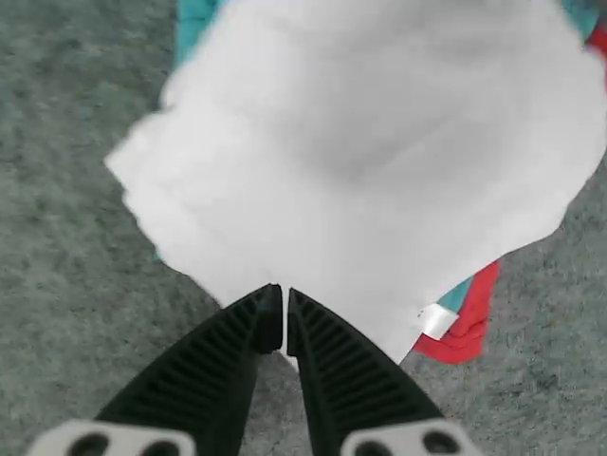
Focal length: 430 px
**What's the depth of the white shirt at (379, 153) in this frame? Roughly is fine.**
about 17 cm

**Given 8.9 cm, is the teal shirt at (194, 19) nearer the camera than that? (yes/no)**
no

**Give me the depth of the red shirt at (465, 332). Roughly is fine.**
about 20 cm

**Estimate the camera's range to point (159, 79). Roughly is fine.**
about 20 cm

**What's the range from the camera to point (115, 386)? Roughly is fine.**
about 25 cm

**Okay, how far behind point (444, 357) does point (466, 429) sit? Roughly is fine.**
about 6 cm

